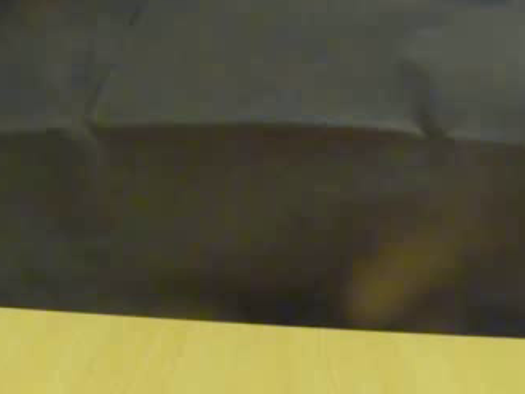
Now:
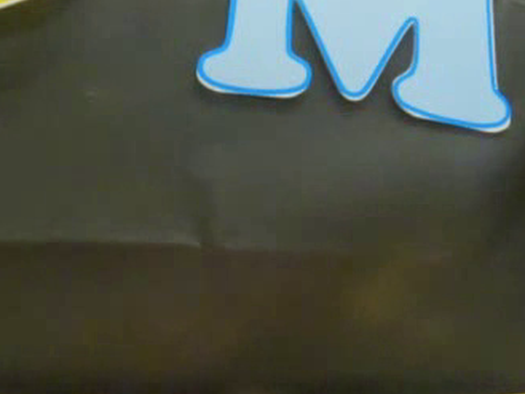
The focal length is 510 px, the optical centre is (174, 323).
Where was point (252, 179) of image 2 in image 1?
[473, 68]
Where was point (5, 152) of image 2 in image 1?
[190, 28]
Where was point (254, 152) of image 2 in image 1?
[471, 39]
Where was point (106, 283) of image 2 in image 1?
[313, 178]
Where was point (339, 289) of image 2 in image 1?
out of view
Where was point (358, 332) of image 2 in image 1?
out of view
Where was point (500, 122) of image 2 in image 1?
out of view
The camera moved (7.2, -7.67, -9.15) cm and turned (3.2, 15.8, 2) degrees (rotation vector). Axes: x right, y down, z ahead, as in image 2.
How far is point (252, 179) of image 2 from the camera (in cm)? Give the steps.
Same point in image 1: (473, 68)
Lens distortion: too large to triangulate
Depth ≈ 51.8 cm
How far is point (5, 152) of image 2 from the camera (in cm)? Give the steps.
Same point in image 1: (190, 28)
Lens distortion: too large to triangulate
Depth ≈ 48.9 cm
